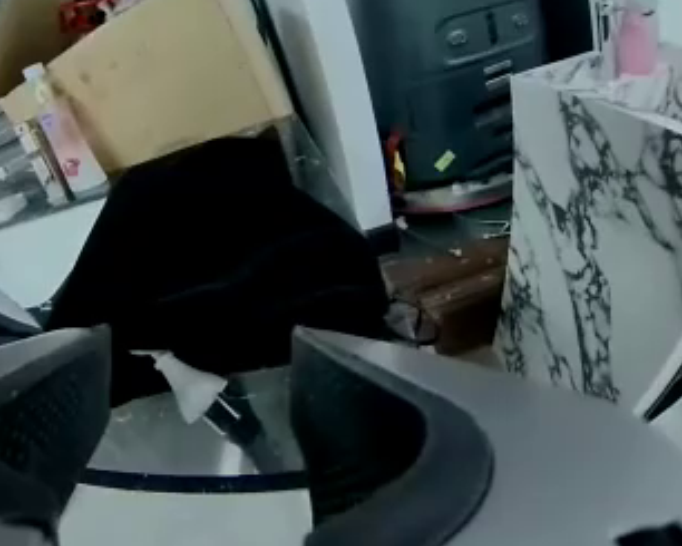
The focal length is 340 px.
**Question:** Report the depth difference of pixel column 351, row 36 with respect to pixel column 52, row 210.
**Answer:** My estimate is 19.5 centimeters.

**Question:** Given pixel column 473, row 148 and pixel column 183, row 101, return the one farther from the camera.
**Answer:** Pixel column 473, row 148 is more distant.

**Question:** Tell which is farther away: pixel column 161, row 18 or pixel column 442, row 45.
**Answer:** Probably pixel column 442, row 45.

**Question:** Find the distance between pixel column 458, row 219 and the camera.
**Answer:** Pixel column 458, row 219 sits about 108.0 centimeters away.

